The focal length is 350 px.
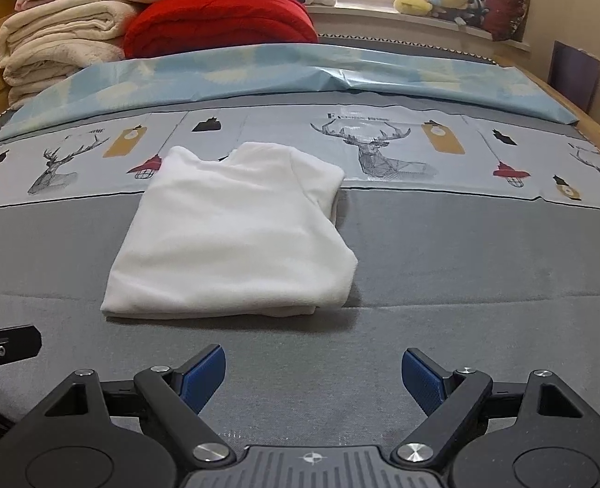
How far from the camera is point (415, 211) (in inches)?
17.01

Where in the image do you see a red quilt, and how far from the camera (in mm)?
(219,19), 785 mm

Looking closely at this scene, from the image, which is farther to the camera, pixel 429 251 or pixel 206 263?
pixel 429 251

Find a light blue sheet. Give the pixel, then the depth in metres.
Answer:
[270,75], 0.783 metres

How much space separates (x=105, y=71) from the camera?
806mm

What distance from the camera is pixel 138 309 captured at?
11.70 inches

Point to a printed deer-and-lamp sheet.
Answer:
[410,153]

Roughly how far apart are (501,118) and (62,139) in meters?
1.05

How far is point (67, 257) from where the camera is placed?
379 mm

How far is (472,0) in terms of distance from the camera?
1131 mm

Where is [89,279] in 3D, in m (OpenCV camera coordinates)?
(-0.245, 0.037, 0.351)

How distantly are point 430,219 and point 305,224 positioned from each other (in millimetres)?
181

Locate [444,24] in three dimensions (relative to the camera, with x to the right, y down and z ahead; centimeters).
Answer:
(59.1, -94.2, 116.3)

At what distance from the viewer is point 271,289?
288 mm

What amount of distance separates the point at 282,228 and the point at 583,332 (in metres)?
0.35

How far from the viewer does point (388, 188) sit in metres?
0.47

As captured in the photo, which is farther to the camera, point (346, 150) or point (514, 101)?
point (514, 101)

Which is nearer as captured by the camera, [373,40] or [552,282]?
[552,282]

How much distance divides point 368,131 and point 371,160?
10.7 cm

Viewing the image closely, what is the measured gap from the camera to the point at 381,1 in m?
1.38
